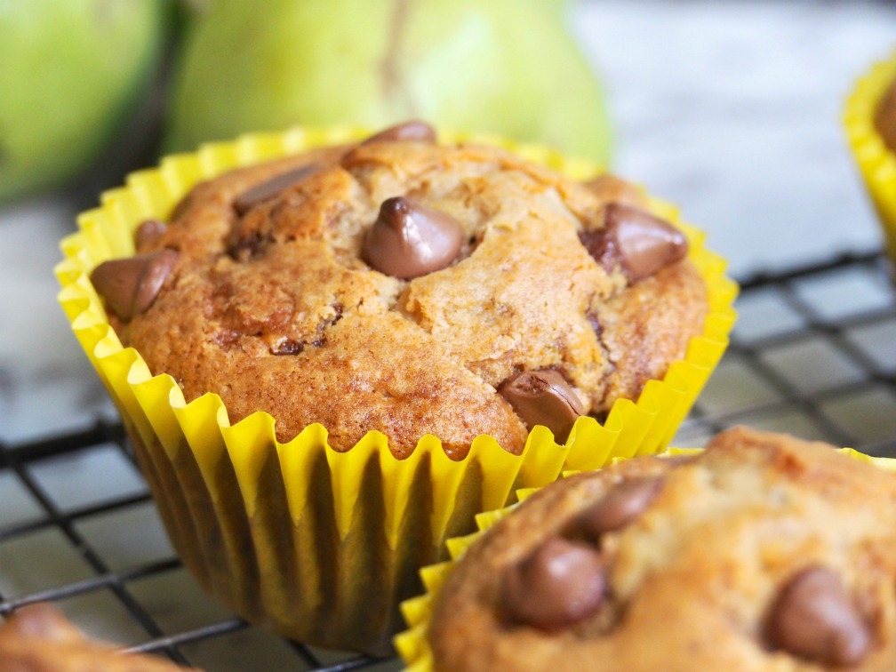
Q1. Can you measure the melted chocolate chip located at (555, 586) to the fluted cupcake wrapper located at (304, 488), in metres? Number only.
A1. 0.038

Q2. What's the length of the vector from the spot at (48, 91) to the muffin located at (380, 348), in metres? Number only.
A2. 0.091

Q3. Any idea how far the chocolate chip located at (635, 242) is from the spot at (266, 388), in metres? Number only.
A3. 0.044

